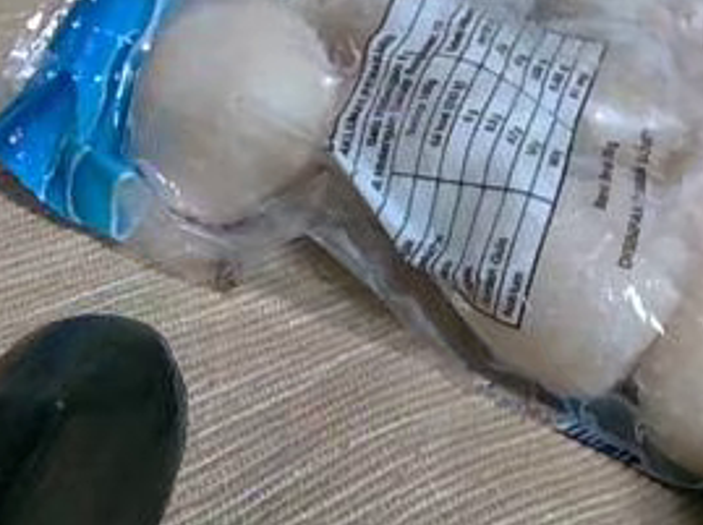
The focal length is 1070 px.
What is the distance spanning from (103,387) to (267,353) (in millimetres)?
37

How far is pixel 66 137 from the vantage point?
0.418 ft

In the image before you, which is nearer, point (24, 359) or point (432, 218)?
point (24, 359)

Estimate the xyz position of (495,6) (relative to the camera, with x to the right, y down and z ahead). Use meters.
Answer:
(0.018, -0.032, 0.133)

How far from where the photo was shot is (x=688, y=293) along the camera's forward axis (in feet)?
0.348

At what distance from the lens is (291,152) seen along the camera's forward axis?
0.394 feet

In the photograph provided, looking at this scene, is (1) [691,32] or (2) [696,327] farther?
(1) [691,32]

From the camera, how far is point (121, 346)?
3.53 inches

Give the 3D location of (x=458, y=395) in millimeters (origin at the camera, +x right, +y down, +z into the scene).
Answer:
(12, 15, 115)

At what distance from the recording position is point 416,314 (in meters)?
0.118

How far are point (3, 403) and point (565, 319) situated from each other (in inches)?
2.14

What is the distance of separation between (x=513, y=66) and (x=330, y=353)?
4.0 cm

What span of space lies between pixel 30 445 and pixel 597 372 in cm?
5.7

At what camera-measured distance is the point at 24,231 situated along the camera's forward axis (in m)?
0.128

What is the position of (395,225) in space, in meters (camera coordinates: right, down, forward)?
(0.005, -0.004, 0.115)

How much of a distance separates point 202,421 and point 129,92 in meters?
0.043

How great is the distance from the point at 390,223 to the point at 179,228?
0.026 meters

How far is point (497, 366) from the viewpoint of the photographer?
0.113 metres

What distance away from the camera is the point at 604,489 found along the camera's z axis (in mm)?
108

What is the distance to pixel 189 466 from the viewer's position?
0.108 metres
